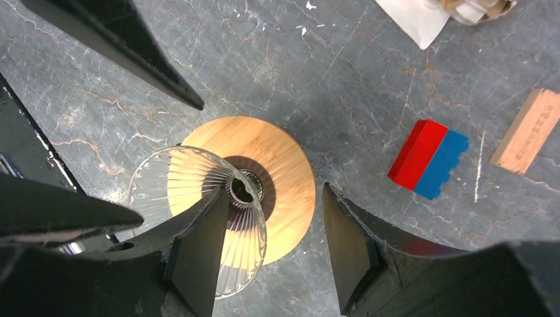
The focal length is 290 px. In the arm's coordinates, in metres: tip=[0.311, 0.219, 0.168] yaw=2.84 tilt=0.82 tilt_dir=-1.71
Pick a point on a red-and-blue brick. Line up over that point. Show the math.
Red-and-blue brick: pixel (428, 158)
Where the gripper would land: (290, 175)
Gap right in the image ≈ 0.116 m
Gap up in the image ≈ 0.009 m
Image right, in the arm's axes = (cos(yaw), sin(yaw)) = (cos(2.84), sin(2.84)) = (-0.955, 0.297)
Image up, in the arm's axes = (-sin(yaw), cos(yaw)) = (-0.297, -0.955)
Move = gap right * image right + gap up * image up = 0.116 * (-0.955, 0.297) + 0.009 * (-0.297, -0.955) = (-0.113, 0.026) m
New position = tip + move = (0.311, 0.219) + (-0.113, 0.026) = (0.198, 0.245) m
Distance to move = sqrt((-0.113)^2 + 0.026^2) = 0.116 m
Lined up already (within 0.02 m)? 0.116 >= 0.02, so no
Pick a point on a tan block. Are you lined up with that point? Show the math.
Tan block: pixel (528, 131)
Where the gripper would land: (290, 175)
Gap right in the image ≈ 0.203 m
Gap up in the image ≈ 0.034 m
Image right, in the arm's axes = (cos(yaw), sin(yaw)) = (cos(2.84), sin(2.84)) = (-0.955, 0.297)
Image up, in the arm's axes = (-sin(yaw), cos(yaw)) = (-0.297, -0.955)
Move = gap right * image right + gap up * image up = 0.203 * (-0.955, 0.297) + 0.034 * (-0.297, -0.955) = (-0.204, 0.028) m
New position = tip + move = (0.311, 0.219) + (-0.204, 0.028) = (0.107, 0.247) m
Distance to move = sqrt((-0.204)^2 + 0.028^2) = 0.206 m
Lined up (within 0.02 m)? 0.206 >= 0.02, so no
